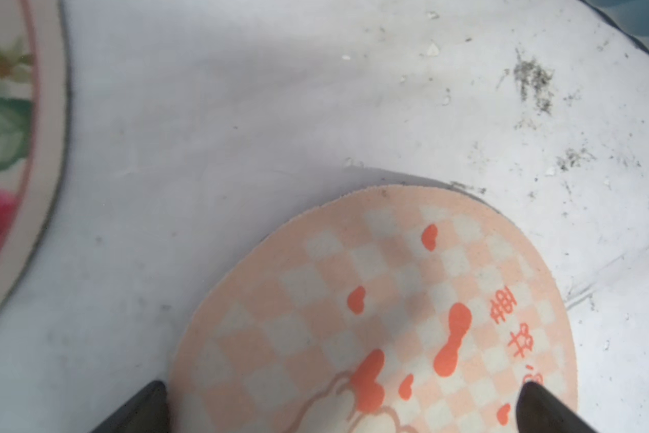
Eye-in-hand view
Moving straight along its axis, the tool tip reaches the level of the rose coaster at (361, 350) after 1.0 cm.
